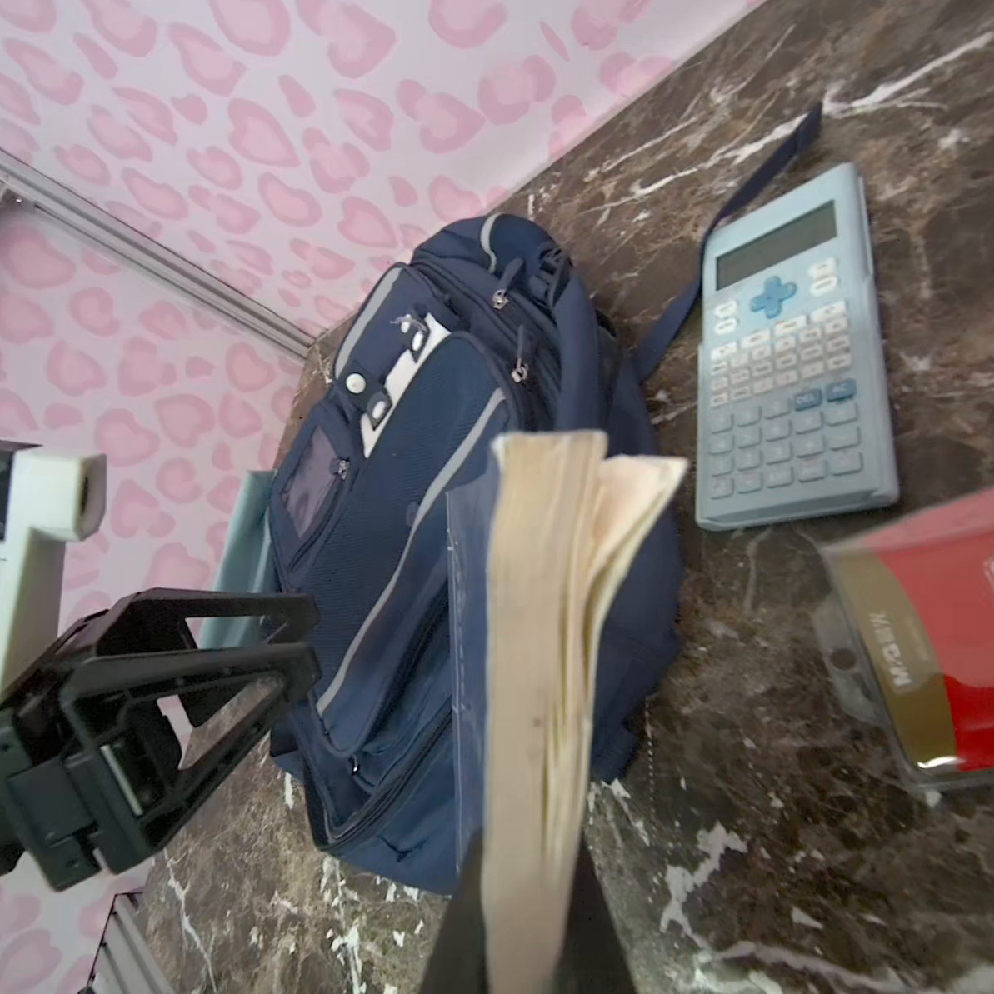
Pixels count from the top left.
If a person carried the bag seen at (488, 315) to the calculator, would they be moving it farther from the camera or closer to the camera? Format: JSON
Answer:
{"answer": "closer"}
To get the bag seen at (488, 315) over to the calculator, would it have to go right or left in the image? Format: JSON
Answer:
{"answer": "right"}
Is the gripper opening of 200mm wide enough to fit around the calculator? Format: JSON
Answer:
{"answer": true}
